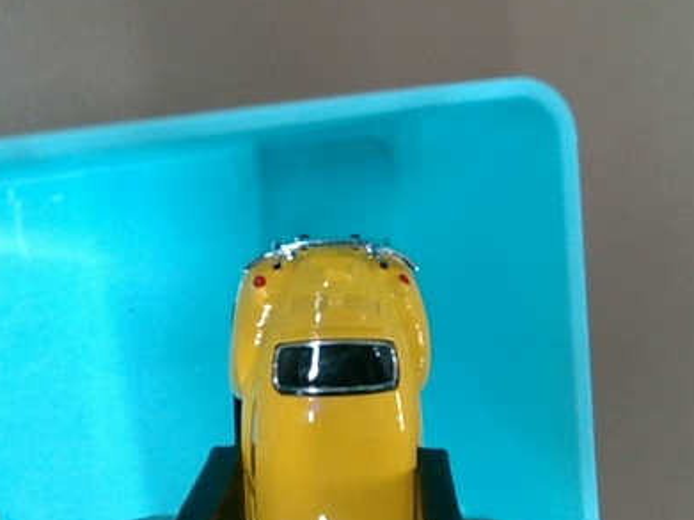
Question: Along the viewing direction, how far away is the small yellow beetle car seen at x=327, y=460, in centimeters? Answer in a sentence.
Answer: Looking through the camera, the small yellow beetle car seen at x=327, y=460 is about 14.5 centimeters away.

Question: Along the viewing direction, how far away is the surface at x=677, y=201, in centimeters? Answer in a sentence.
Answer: Looking through the camera, the surface at x=677, y=201 is about 28.3 centimeters away.

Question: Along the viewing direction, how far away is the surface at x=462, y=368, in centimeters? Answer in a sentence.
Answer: Looking through the camera, the surface at x=462, y=368 is about 22.8 centimeters away.

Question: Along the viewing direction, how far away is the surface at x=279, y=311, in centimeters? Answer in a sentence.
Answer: Looking through the camera, the surface at x=279, y=311 is about 15.0 centimeters away.

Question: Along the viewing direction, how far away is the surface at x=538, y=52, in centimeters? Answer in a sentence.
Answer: Looking through the camera, the surface at x=538, y=52 is about 25.5 centimeters away.

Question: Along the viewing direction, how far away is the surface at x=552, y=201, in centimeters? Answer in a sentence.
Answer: Looking through the camera, the surface at x=552, y=201 is about 15.8 centimeters away.

